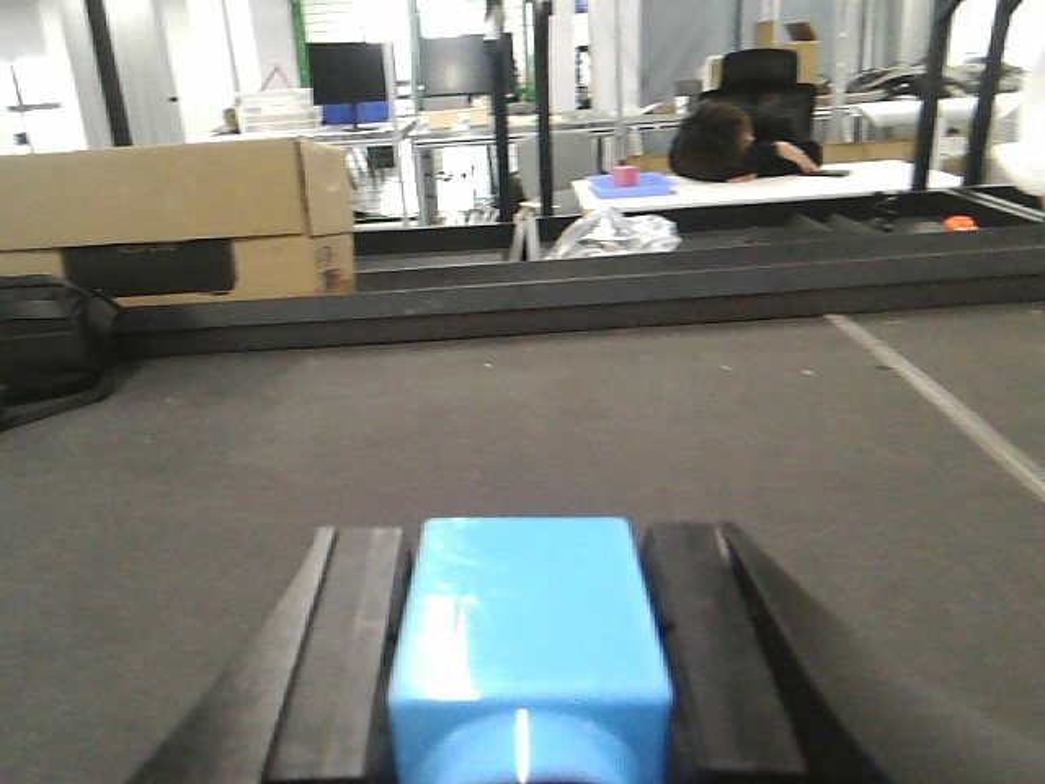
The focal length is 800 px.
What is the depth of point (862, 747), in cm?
6.7
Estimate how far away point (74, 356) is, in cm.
102.4
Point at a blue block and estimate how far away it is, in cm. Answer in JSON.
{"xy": [531, 677], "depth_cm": 8.0}
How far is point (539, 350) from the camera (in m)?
1.071
